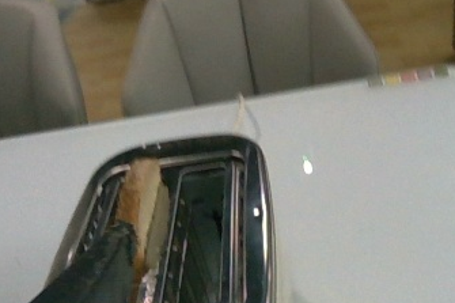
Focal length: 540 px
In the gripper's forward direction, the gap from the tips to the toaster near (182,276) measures 191 mm.
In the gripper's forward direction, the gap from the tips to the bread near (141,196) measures 213 mm.
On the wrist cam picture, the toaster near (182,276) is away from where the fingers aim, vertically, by 222 mm down.
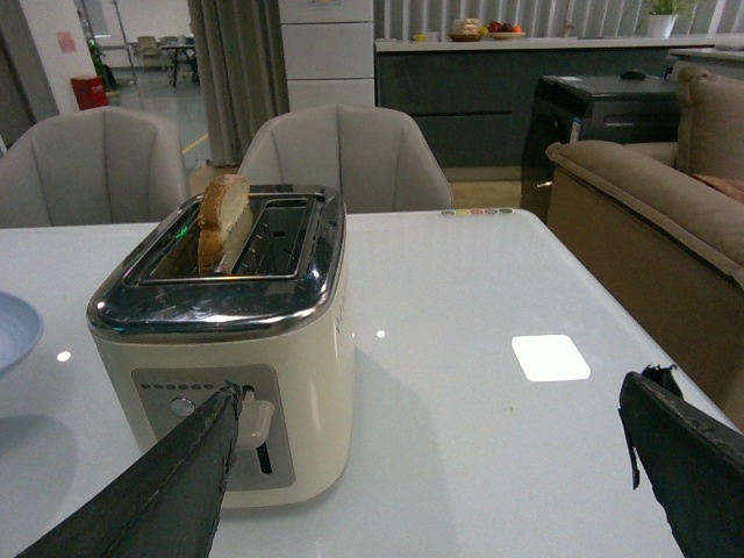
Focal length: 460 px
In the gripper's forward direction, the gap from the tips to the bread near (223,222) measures 240 mm.
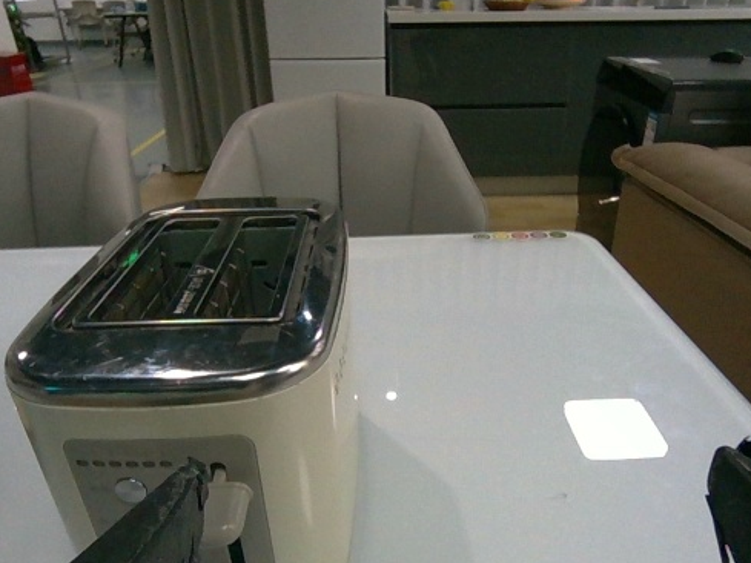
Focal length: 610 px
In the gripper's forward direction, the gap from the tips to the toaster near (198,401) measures 129 mm.
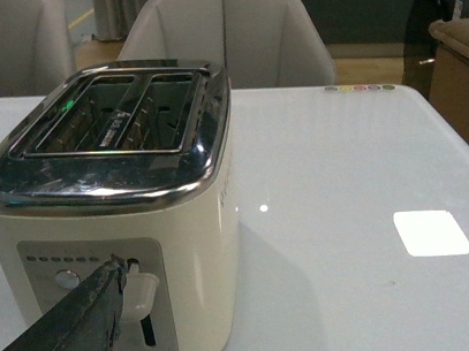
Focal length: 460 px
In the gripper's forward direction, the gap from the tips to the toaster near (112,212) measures 129 mm.
